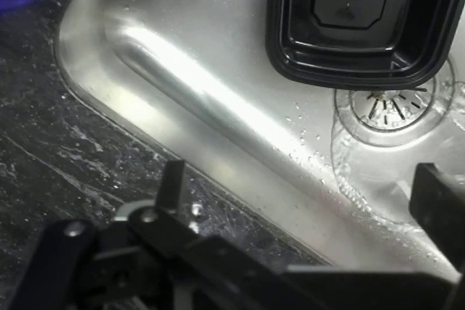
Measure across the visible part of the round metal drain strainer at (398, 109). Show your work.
Physical span ≈ 10.8 cm
Edge pixels: (342, 124), (452, 95)
Apparent span = √((452 - 342)² + (124 - 95)²) = 114 px
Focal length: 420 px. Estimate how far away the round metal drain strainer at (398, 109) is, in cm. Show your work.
Depth = focal length × physical span / apparent span = 420 × 10.8 / 114 = 39.8 cm
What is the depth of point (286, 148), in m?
0.416
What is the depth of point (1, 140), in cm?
27.8
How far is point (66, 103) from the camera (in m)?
0.267
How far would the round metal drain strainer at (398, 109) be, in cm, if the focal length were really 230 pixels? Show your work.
Depth = focal length × physical span / apparent span = 230 × 10.8 / 114 = 21.8 cm
